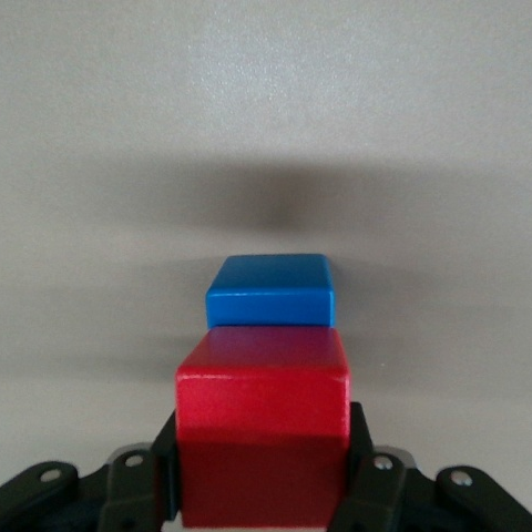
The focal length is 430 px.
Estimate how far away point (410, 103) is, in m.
0.188
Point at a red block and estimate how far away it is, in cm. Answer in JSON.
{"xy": [263, 427], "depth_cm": 12.2}
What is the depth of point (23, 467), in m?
0.243
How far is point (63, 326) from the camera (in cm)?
21.8
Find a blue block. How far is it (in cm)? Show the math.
Position in the image: (272, 290)
Edge pixels: (207, 291), (334, 290)
Apparent size = sqrt((334 - 207)**2 + (291 - 290)**2) = 127 px
Physical size ~ 4.8 cm
Distance from the camera = focal length * physical size / apparent size = 430 * 4.8 / 127 = 16.3 cm
